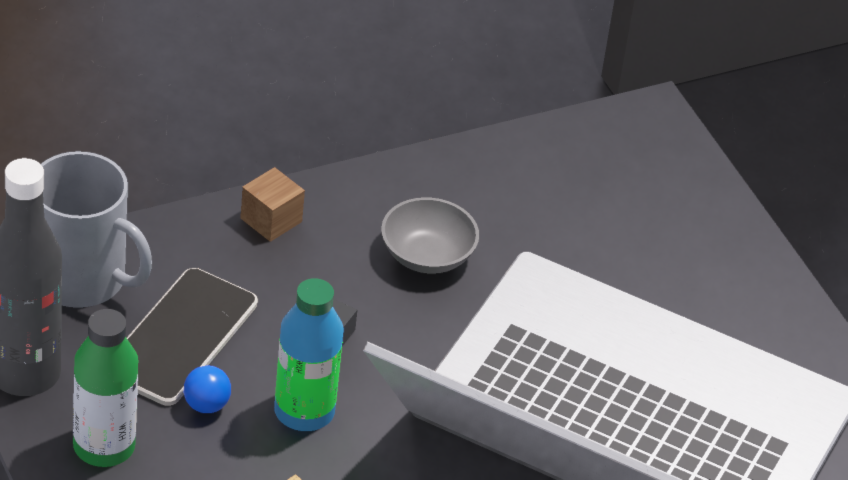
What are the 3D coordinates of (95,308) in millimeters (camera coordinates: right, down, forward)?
(-284, 59, 2643)

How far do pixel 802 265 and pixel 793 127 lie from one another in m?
1.207

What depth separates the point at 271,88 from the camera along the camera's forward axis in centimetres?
391.0

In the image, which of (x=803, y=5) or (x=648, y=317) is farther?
(x=803, y=5)

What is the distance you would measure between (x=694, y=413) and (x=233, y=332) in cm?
40.1

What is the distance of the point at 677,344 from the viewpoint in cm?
265.8

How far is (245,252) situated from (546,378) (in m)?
0.298

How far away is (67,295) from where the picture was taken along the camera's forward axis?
263.2cm

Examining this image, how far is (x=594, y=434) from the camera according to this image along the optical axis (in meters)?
2.573

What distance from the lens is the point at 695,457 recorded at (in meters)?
2.564

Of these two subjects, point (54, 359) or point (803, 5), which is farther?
point (803, 5)

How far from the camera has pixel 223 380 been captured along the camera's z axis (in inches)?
100.34

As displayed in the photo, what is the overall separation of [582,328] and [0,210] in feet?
4.066

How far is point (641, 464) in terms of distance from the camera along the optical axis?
2.328 m

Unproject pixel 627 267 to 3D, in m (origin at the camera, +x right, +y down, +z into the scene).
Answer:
(0.182, 0.025, 2.737)

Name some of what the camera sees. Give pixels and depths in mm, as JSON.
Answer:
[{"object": "laptop", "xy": [617, 388], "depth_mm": 2614}, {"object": "bottle", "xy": [28, 286], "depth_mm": 2472}]

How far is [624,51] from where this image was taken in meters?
3.896
